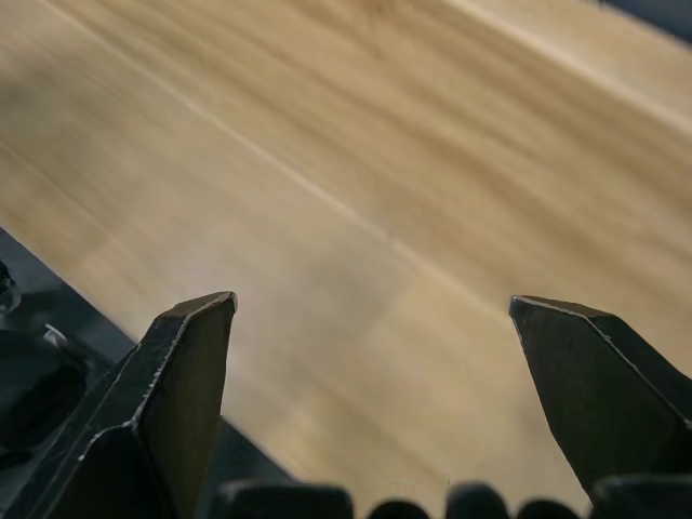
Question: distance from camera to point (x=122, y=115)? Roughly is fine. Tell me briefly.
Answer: Roughly 230 millimetres from the viewpoint.

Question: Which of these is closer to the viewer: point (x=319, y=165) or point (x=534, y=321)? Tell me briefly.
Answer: point (x=534, y=321)

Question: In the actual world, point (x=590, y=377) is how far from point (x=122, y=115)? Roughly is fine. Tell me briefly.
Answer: I'd say 246 millimetres.

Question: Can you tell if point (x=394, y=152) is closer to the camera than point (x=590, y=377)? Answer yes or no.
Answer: no

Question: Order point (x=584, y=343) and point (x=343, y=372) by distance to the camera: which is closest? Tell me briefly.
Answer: Point (x=584, y=343), I think.

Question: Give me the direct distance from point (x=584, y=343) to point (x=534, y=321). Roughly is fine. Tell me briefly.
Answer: Roughly 18 millimetres in a straight line.

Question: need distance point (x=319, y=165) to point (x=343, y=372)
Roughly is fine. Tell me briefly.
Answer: Around 105 millimetres, point to point.

